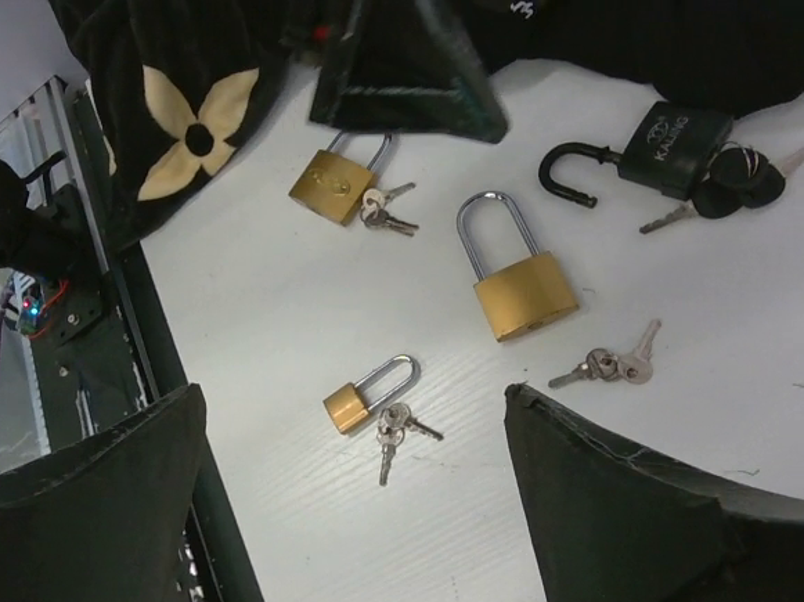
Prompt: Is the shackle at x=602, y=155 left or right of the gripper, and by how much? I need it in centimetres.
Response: right 17.0

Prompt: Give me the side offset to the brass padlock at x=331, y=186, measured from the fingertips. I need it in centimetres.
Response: left 2.2

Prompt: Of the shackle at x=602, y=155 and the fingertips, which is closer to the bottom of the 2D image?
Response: the fingertips

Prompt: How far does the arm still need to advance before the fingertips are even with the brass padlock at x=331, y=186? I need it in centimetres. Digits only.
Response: 30.2

